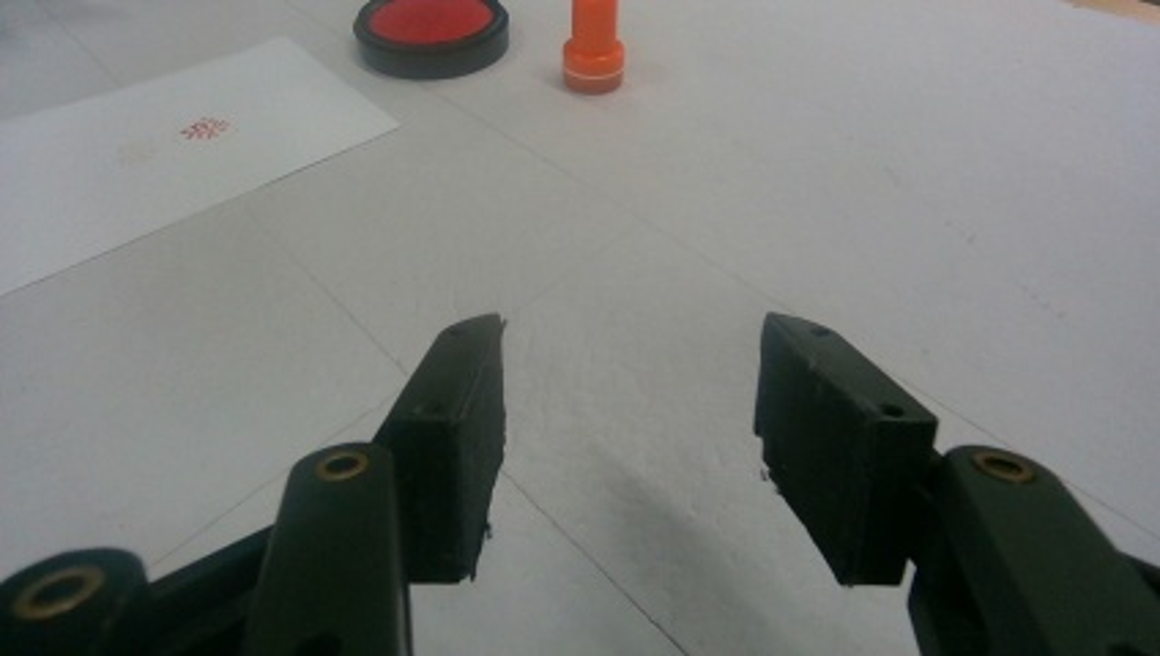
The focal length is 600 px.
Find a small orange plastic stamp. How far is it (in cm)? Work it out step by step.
Pixel: (595, 47)
Opposite edges: (564, 46), (622, 46)
Apparent size = 622 - 564 = 58 px
True size: about 2.4 cm
Distance = focal length * true size / apparent size = 600 * 2.4 / 58 = 24.8 cm
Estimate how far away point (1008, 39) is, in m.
0.291
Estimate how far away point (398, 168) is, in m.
0.217
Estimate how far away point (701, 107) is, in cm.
24.5
